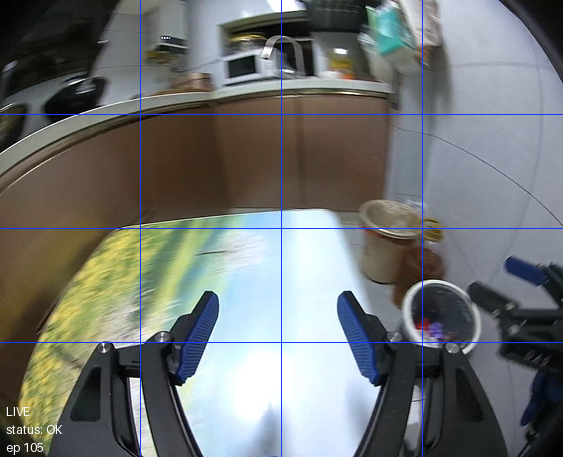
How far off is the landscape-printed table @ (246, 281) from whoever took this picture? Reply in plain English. I'd say 30.7 centimetres.
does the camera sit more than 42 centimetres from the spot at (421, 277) Yes
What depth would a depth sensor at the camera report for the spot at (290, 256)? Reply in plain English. Its depth is about 34.5 centimetres.
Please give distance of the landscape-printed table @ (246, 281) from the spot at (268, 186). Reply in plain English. Roughly 95.0 centimetres.
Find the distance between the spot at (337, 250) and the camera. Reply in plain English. 34.5 centimetres from the camera.
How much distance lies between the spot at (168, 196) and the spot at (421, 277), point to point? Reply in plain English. They're about 96.7 centimetres apart.
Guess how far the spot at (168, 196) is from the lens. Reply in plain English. It's roughly 75.3 centimetres from the lens.
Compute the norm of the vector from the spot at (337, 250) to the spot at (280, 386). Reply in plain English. I'd say 23.0 centimetres.
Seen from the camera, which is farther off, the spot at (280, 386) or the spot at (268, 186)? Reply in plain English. The farther one is the spot at (268, 186).
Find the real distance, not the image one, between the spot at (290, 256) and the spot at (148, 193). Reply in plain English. Roughly 58.6 centimetres.
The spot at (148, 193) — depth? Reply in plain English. About 64.2 centimetres.
